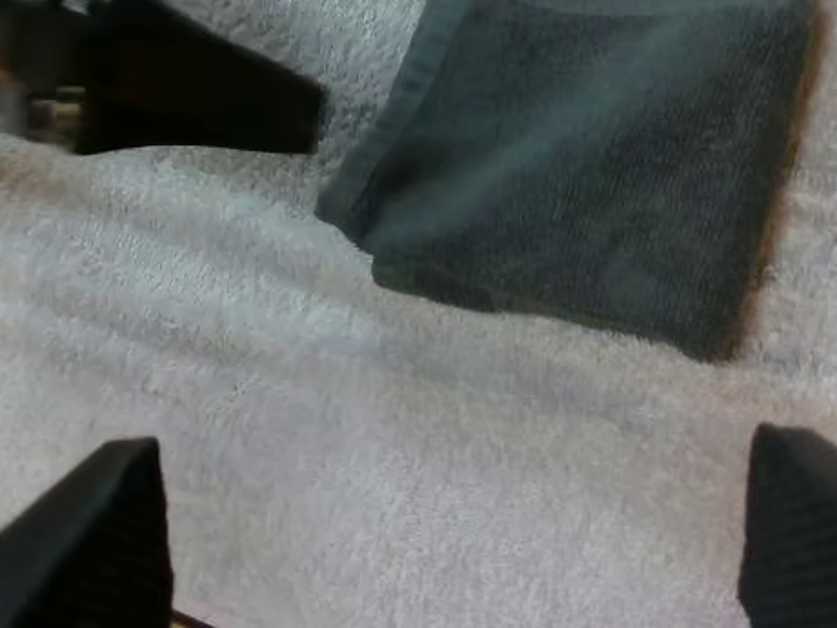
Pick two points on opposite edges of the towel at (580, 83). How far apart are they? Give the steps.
True size ≈ 14.4 cm
Endpoints: (410, 47), (789, 129)
Apparent size = √((789 - 410)² + (129 - 47)²) = 388 px
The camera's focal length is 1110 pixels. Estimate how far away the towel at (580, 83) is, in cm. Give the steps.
Depth = focal length × true size / apparent size = 1110 × 14.4 / 388 = 41.2 cm
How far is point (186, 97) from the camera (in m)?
0.328
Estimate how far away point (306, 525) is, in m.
0.415
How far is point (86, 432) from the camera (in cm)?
46.4
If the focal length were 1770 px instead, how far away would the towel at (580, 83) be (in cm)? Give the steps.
Depth = focal length × true size / apparent size = 1770 × 14.4 / 388 = 65.7 cm
